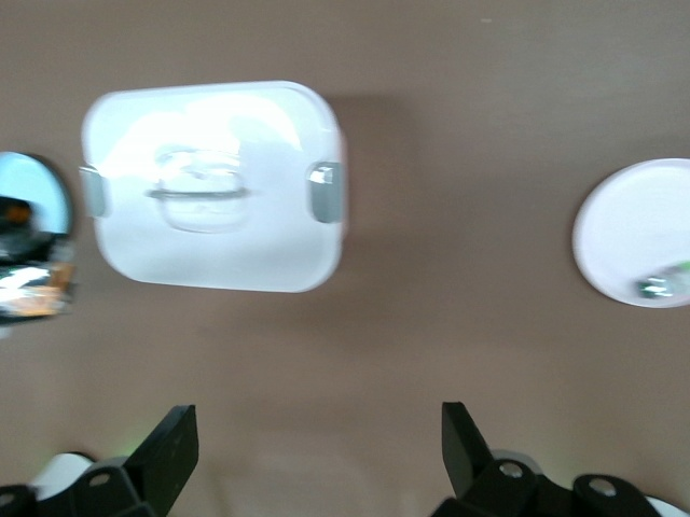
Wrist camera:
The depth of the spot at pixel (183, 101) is 48.1cm.
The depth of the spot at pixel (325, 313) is 66.4cm.
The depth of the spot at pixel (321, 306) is 66.3cm.
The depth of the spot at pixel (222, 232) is 50.4cm.
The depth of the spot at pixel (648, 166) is 50.3cm.
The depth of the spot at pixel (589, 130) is 51.6cm.
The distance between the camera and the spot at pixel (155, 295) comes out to 73.9cm.
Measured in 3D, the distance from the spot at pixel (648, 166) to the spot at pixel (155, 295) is 76.6cm.
